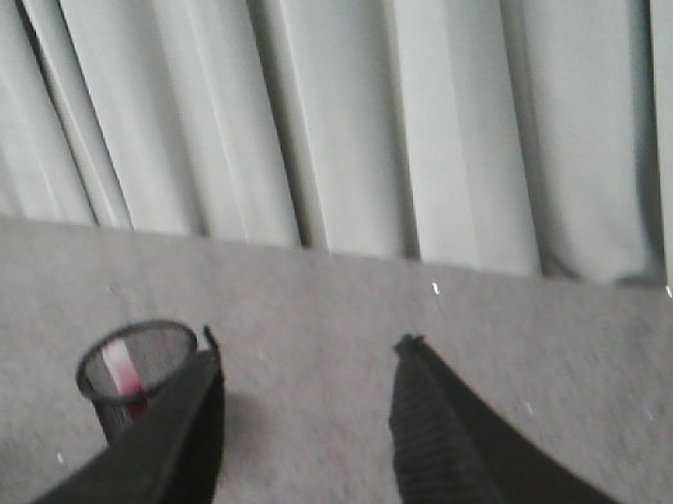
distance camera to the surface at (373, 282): 69.1 cm
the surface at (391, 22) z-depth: 63.4 cm
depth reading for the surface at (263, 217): 78.7 cm
